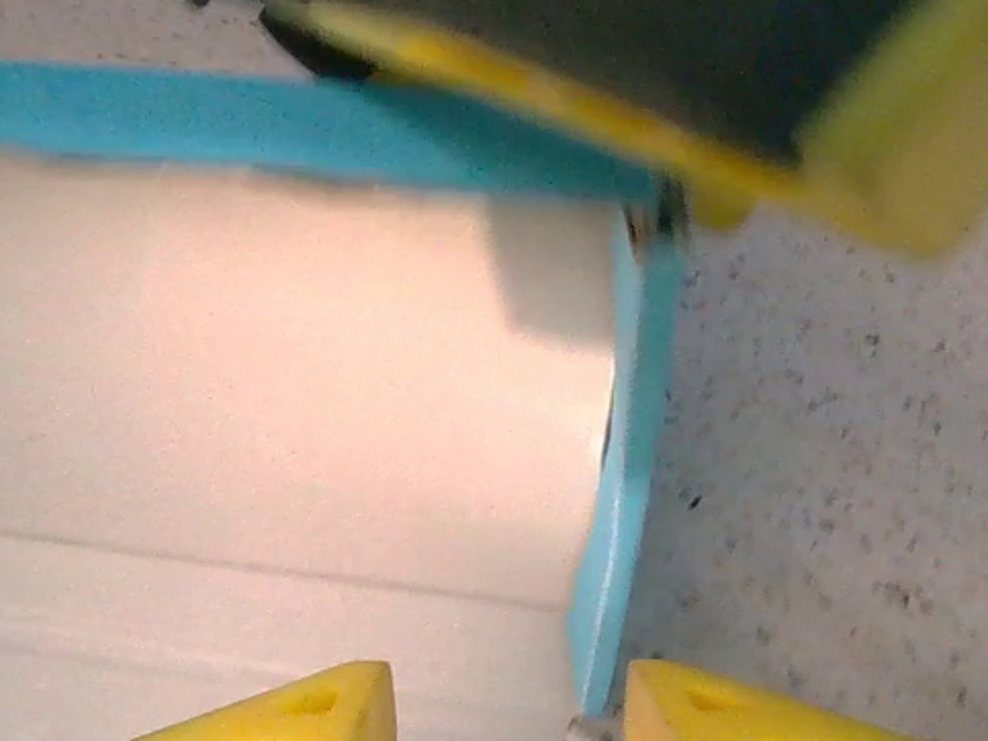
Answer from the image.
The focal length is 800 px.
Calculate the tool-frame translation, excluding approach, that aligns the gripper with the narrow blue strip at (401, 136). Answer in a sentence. It's 1.2 centimeters left and 5.9 centimeters up in the gripper's frame.
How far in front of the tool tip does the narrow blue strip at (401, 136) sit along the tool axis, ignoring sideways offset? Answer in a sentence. Counting only the direction the gripper points, the narrow blue strip at (401, 136) is ahead of the jaw tips by 2.6 centimeters.
